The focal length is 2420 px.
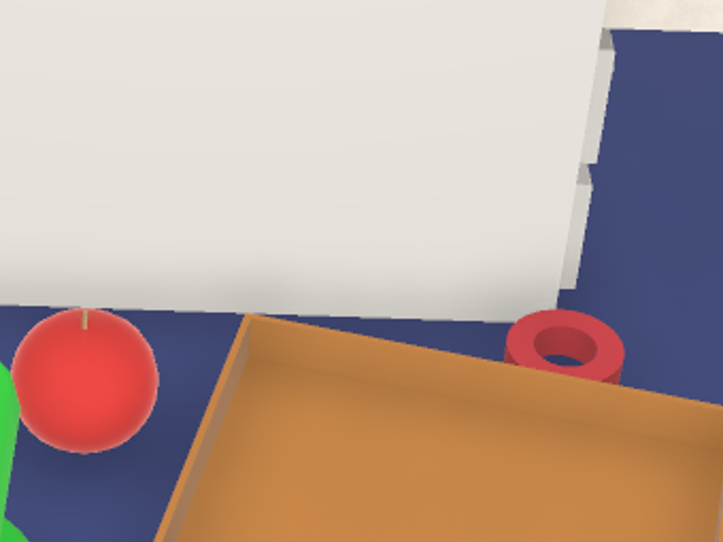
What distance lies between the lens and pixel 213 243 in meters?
1.225

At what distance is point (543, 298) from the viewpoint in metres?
1.256

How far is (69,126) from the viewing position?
46.32 inches

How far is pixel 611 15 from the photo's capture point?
3.846 feet

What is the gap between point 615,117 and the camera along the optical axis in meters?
1.423

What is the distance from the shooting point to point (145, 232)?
3.998ft

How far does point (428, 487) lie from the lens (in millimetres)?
1156

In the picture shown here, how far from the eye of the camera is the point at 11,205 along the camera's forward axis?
47.41 inches

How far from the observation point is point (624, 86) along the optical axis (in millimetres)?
1451
